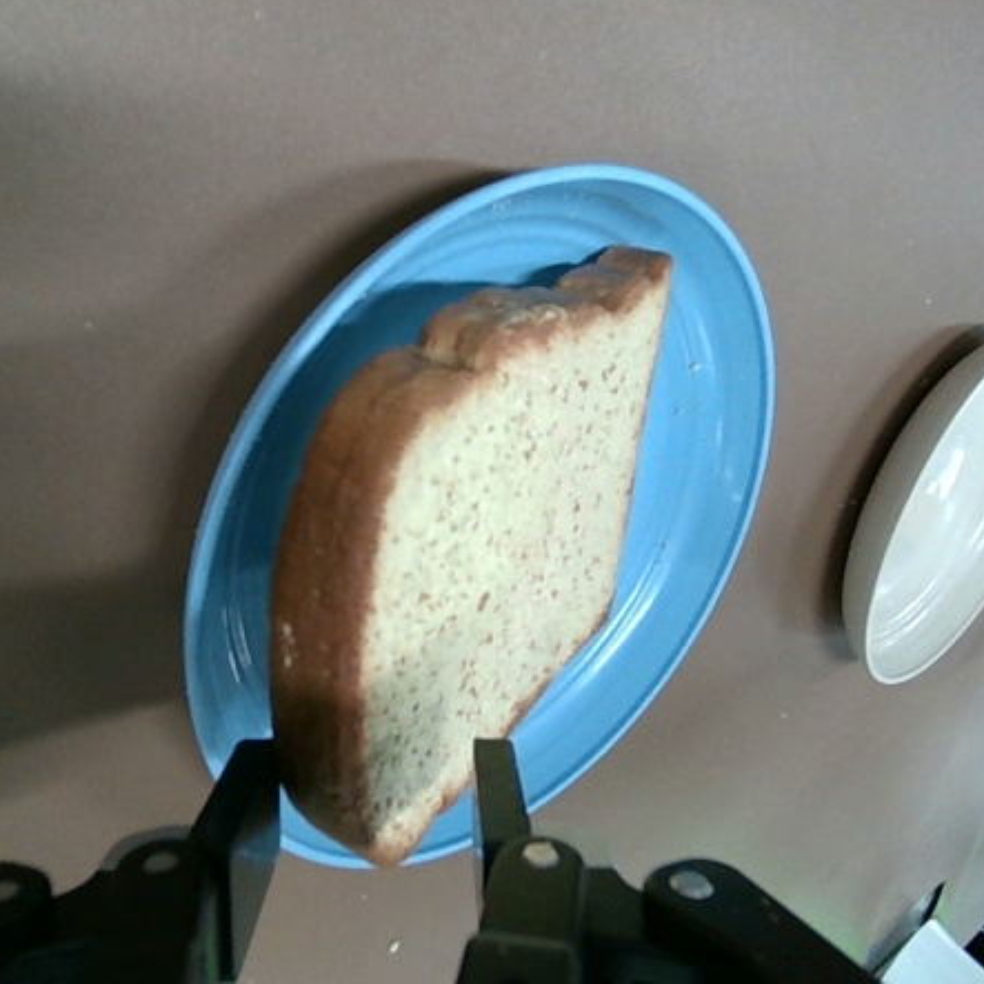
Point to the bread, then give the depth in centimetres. (x=467, y=543), 16.2 centimeters
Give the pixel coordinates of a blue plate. (x=714, y=429)
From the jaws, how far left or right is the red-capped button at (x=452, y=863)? not in view
